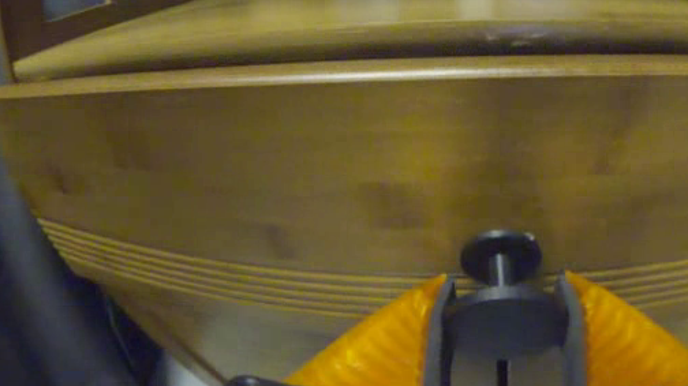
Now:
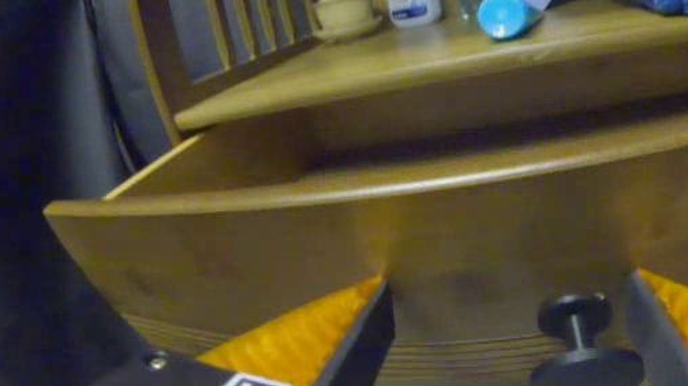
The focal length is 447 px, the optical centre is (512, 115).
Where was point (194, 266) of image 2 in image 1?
moved
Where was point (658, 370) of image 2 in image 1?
on the gripper
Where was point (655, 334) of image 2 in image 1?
on the gripper
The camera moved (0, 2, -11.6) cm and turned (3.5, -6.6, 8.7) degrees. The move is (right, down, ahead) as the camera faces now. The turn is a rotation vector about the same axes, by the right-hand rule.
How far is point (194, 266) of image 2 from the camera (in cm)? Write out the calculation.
Same point in image 1: it moved, so can't triangulate
Depth ~ 14.0 cm
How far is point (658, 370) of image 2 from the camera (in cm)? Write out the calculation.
Same point in image 1: it moves with the camera, so can't triangulate
Depth ~ 9.6 cm
